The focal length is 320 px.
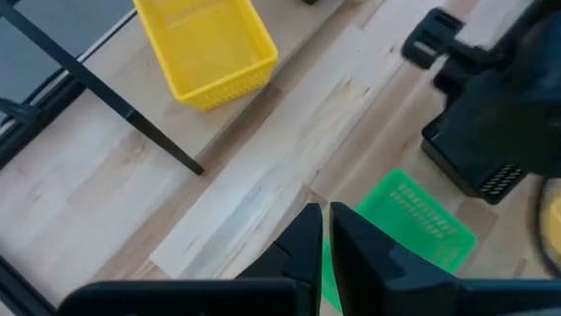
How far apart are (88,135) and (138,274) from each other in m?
0.194

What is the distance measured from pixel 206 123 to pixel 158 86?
0.080 meters

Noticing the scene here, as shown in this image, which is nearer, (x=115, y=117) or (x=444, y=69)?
(x=444, y=69)

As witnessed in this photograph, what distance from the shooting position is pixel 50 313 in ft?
1.177

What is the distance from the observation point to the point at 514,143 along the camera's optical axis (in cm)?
16.0

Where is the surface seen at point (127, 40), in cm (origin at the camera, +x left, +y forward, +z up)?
(19.8, 41.8, 15.1)

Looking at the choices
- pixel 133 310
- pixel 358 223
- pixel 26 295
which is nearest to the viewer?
pixel 133 310

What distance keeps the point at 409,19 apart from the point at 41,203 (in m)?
0.558

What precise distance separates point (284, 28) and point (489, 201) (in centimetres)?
33.2

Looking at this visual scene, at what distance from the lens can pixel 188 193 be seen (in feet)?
1.322

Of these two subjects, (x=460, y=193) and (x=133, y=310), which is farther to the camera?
(x=460, y=193)

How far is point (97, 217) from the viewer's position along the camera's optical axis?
39.9cm

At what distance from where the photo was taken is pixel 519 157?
16.5 cm

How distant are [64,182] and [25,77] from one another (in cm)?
138.1

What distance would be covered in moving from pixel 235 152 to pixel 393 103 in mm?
222

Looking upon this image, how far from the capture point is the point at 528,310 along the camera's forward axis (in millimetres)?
34

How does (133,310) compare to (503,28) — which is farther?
(503,28)

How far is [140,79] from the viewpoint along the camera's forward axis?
0.402 metres

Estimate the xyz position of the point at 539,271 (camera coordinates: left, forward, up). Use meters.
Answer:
(-0.309, 0.358, -0.135)

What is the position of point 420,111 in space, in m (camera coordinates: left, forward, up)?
(-0.189, 0.420, 0.063)

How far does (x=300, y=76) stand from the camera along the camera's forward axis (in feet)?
1.452

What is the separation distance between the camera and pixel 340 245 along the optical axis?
8.7cm

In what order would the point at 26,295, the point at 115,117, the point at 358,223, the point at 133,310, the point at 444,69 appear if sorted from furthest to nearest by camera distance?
1. the point at 115,117
2. the point at 26,295
3. the point at 444,69
4. the point at 358,223
5. the point at 133,310
